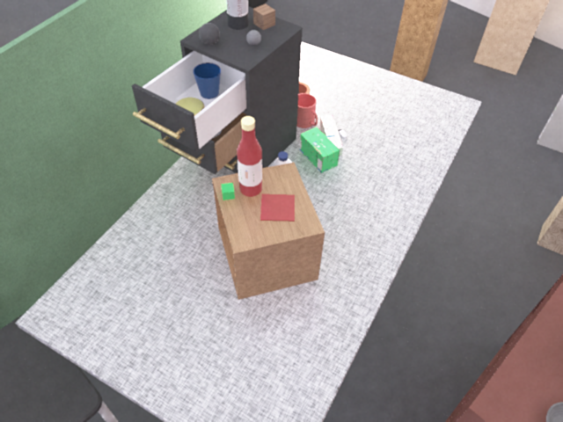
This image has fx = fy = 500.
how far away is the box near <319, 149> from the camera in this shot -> About 1.64 metres.
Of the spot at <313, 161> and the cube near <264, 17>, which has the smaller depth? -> The cube near <264, 17>.
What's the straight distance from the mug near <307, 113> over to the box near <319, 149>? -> About 0.19 metres.
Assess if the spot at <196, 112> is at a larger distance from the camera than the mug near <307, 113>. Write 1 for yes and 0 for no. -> 0
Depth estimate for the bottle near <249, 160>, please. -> About 1.21 metres.
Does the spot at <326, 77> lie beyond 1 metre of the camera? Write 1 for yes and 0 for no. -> 1
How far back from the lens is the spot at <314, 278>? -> About 1.40 metres.
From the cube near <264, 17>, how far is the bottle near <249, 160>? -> About 0.47 metres.
